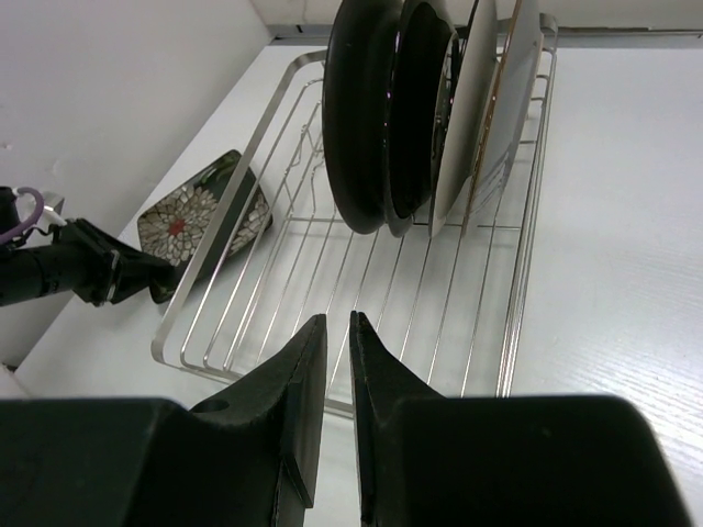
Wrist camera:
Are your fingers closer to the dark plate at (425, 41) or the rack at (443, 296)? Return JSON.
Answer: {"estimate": "dark plate"}
